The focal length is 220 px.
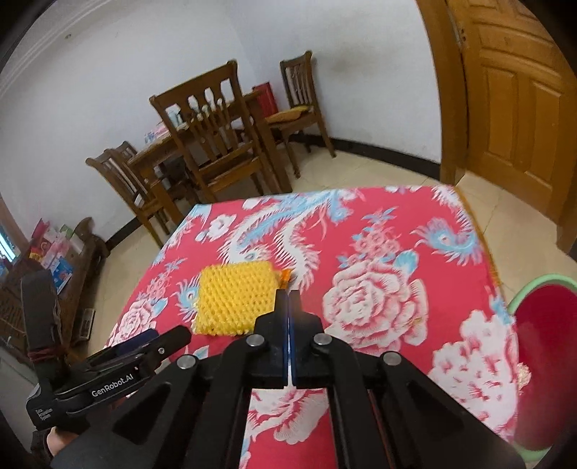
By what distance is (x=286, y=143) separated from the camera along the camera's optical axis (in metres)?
1.477

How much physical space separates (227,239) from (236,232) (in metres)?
0.020

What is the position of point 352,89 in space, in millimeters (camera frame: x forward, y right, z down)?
(1244, 456, -1046)

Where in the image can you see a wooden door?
[512,90]

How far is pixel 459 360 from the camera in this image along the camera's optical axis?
129mm

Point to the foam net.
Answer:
(234,296)

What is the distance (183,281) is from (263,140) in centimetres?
111.6

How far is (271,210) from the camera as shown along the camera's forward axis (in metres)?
0.392

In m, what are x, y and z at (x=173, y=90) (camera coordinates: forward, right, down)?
(0.670, -0.467, -0.611)

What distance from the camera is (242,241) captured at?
0.352 m

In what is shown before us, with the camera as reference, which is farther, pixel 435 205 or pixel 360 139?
pixel 360 139

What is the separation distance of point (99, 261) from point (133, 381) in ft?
8.890

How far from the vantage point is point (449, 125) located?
2.696 feet

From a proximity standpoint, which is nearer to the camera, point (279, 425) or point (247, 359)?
point (247, 359)

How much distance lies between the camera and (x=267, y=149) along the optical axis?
127.5 cm

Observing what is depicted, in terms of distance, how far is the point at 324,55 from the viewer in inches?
46.79

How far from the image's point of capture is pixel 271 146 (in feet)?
4.207

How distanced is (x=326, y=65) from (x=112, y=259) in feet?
8.887

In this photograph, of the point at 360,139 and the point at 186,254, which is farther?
the point at 360,139
